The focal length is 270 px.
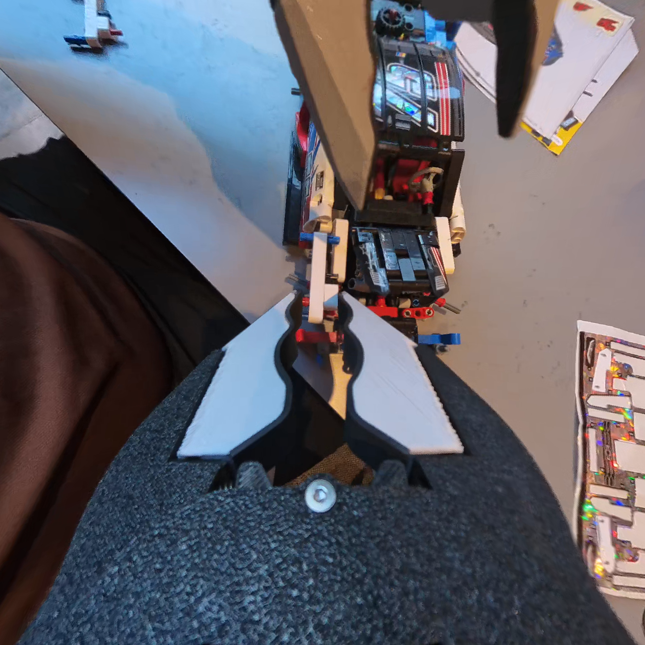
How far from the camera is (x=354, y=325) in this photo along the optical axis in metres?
0.11

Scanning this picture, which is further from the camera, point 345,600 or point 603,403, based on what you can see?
point 603,403

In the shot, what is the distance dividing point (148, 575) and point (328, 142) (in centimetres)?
11.9

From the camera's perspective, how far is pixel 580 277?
0.24 m

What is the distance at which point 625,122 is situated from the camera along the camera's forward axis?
27.8 cm

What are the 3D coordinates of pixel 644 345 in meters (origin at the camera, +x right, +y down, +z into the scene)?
(0.285, 0.020, 0.240)

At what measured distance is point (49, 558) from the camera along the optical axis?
16.6 centimetres

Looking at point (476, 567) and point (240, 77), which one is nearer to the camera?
point (476, 567)

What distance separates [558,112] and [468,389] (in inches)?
13.82

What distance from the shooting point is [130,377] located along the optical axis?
8.40 inches

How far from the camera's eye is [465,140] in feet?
0.82

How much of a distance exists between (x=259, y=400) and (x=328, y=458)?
0.505 ft

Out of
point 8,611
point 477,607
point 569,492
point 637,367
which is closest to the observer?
point 477,607

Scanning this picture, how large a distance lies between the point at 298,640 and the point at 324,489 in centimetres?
2.0

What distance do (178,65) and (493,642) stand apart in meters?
0.34

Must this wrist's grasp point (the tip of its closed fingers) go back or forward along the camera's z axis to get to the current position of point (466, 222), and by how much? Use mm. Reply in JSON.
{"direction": "forward", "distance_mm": 83}

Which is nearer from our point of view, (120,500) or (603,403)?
(120,500)

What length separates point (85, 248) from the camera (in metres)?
0.26

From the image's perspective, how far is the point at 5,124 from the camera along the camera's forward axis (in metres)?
0.86

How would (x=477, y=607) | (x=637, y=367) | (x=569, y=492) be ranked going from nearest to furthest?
(x=477, y=607) → (x=569, y=492) → (x=637, y=367)

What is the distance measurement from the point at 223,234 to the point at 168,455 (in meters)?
0.18

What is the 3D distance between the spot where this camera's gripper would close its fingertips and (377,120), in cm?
10.6

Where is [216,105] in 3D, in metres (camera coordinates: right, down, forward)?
(-0.086, -0.176, 0.221)

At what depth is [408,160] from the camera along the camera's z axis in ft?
0.54

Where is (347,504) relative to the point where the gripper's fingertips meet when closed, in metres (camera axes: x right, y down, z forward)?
(0.005, 0.048, -0.102)

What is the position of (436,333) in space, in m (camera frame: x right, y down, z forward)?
(0.091, 0.009, 0.217)

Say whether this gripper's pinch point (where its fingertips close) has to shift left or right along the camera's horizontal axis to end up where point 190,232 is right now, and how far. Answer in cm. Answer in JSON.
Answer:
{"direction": "left", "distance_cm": 9.9}
